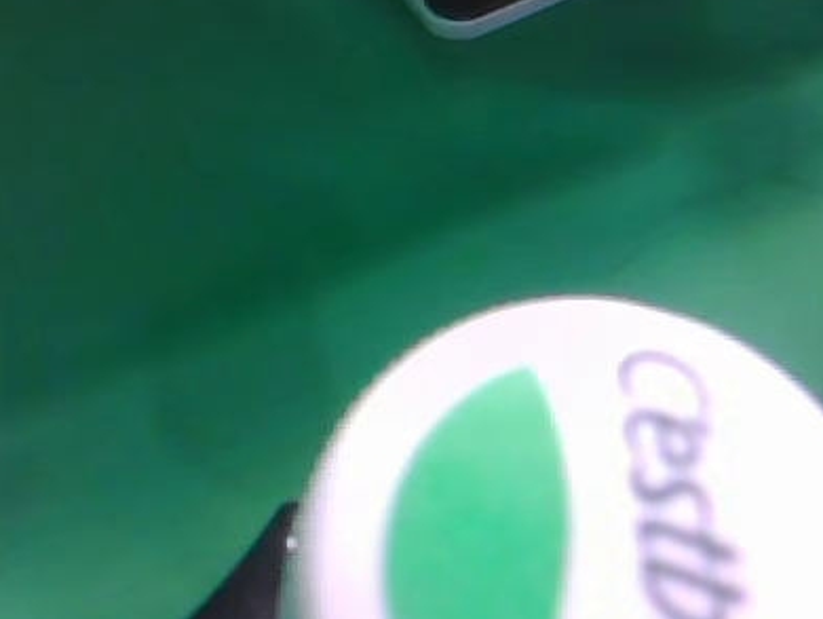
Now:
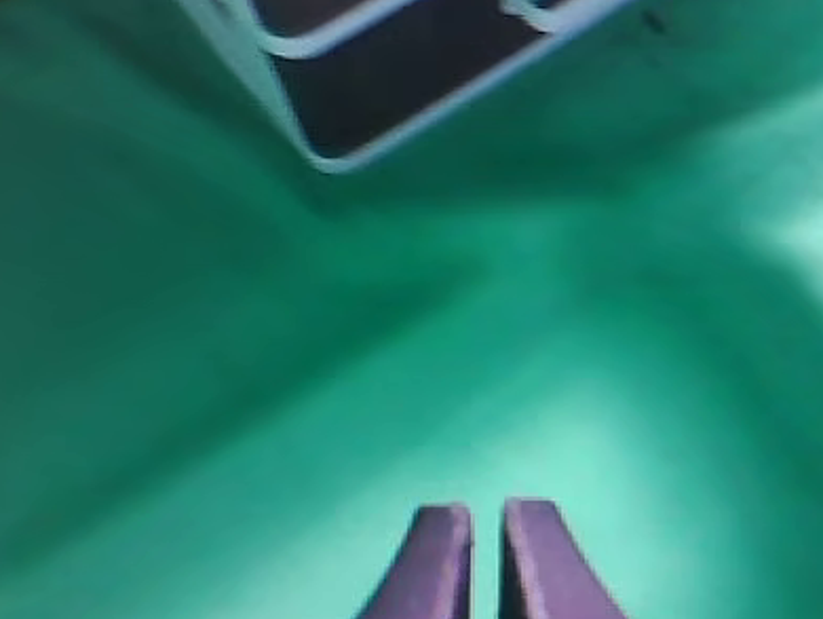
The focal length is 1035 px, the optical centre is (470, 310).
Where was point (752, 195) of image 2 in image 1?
out of view
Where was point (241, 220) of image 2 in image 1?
[341, 72]
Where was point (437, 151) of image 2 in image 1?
[563, 26]
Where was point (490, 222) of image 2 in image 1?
[615, 105]
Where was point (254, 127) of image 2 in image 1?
out of view
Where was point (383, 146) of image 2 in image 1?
[504, 13]
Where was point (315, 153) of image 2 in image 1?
[432, 7]
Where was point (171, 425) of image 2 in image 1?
[243, 271]
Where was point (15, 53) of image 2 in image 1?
out of view
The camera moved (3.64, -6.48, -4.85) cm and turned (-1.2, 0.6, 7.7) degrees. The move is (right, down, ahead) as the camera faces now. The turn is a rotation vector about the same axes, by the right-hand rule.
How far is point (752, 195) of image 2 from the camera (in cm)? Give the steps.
In image 1: out of view, so can't triangulate
Depth ≈ 50.5 cm
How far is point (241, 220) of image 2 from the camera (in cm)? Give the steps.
In image 1: (341, 72)
Lens distortion: small
With the camera's turn undone = (341, 72) rotated by (1.2, -0.6, -7.7) degrees = (297, 69)
Shift in y = 69 - 220 = -151 px
Pixels from centre = 69 - 310 = -241 px
Depth = (focal length × move down - pixels from centre × move ahead) / shift = (1035 × (-6.48) - (-241) × (-4.85)) / (-151) = (-6706.8 - 1168.85) / (-151) = -7875.65 / (-151) = 52.2 cm
